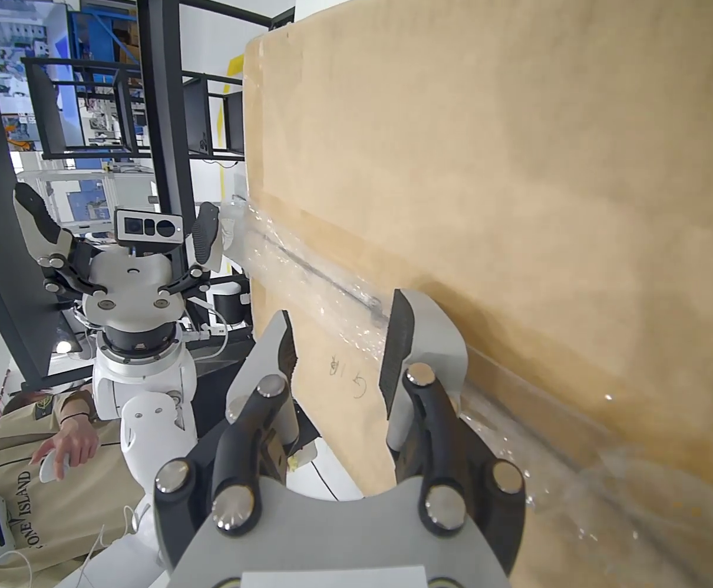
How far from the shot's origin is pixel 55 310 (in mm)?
658

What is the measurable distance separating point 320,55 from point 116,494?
105.9 centimetres

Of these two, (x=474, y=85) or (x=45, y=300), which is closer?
(x=474, y=85)

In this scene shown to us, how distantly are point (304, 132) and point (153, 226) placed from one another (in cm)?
21.9

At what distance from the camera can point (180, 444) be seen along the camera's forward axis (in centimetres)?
31.9

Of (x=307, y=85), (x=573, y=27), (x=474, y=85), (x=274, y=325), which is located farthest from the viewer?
(x=307, y=85)

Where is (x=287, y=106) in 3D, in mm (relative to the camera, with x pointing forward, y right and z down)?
(154, -39, -101)

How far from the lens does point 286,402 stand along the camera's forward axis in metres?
0.080

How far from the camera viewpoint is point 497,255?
90 millimetres

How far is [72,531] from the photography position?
65.9 cm

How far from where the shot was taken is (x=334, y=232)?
151mm

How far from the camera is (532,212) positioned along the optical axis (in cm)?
7.9

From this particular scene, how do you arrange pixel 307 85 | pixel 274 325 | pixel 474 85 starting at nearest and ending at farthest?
pixel 474 85 → pixel 274 325 → pixel 307 85

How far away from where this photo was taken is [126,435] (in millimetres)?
298

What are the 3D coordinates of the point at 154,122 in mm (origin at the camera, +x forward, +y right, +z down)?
(659, -490, -412)

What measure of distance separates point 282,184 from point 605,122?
159 millimetres

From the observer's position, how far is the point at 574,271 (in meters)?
0.075

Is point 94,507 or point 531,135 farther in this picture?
point 94,507

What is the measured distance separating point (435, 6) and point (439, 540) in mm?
140

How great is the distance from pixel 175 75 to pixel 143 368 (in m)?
0.479

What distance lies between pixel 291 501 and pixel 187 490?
23mm

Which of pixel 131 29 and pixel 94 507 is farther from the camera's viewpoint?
pixel 131 29

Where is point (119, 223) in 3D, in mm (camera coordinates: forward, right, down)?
(266, -231, -67)
